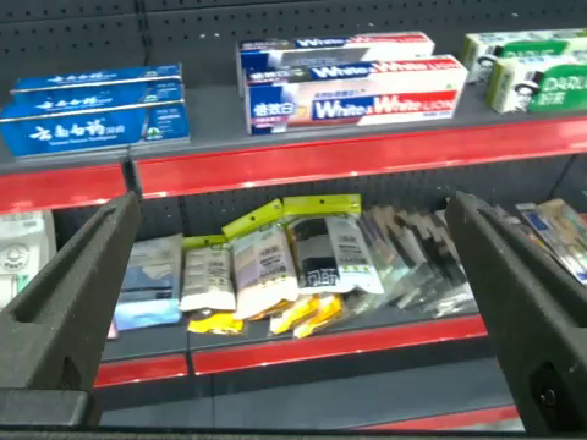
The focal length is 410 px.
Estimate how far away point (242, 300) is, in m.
0.712
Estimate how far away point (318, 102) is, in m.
0.405
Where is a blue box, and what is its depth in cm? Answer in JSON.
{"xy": [62, 120], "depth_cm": 39.4}
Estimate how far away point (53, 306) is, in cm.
8.6
